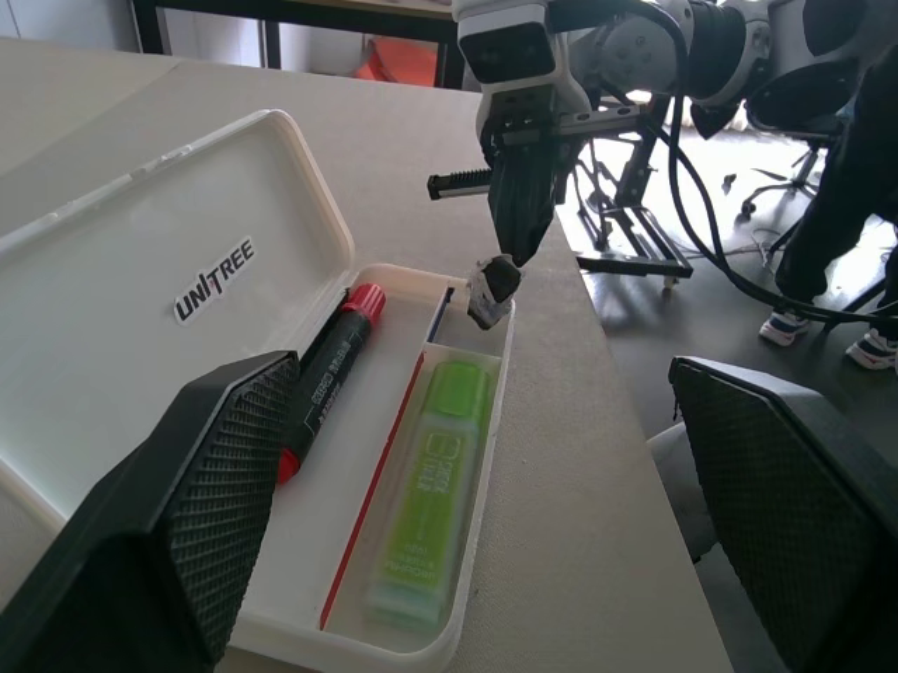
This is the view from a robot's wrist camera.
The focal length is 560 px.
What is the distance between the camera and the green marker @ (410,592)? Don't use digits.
Seventeen centimetres.
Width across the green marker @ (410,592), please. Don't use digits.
Two centimetres.
